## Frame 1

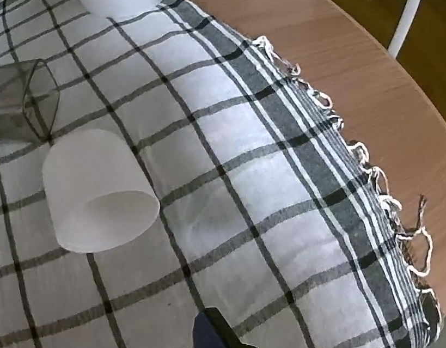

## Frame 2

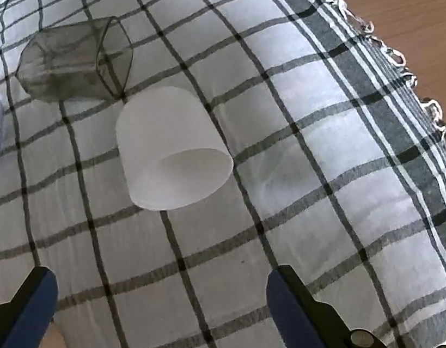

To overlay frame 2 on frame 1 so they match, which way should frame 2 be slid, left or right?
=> left
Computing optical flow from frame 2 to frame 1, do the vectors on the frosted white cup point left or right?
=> left
